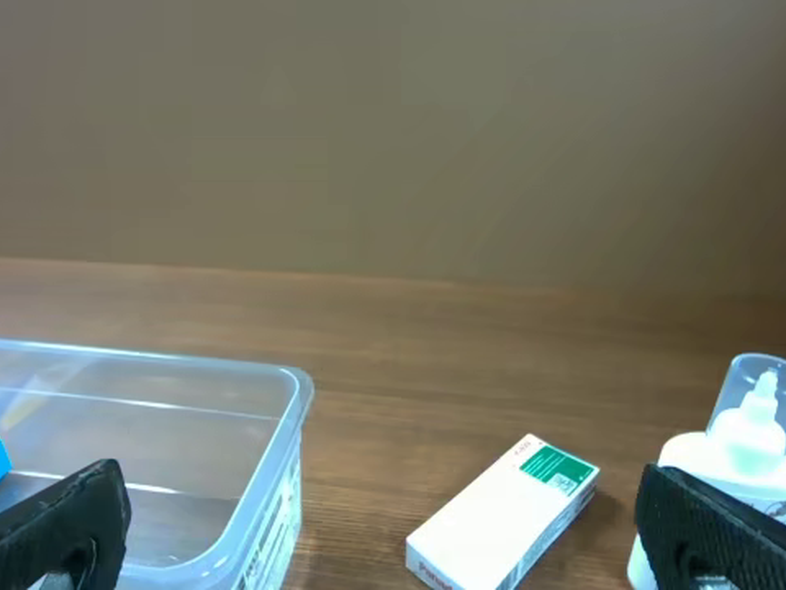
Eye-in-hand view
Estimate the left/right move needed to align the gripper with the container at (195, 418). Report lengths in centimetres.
Roughly 12 cm to the left.

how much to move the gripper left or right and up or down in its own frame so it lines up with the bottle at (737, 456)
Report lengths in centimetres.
Shift 14 cm to the right and 8 cm down.

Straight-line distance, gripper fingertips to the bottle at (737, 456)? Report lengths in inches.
Distance is 8 in.

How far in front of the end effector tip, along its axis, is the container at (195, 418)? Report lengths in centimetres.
17 cm ahead.

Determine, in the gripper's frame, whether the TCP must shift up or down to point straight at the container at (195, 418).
You'd move down.

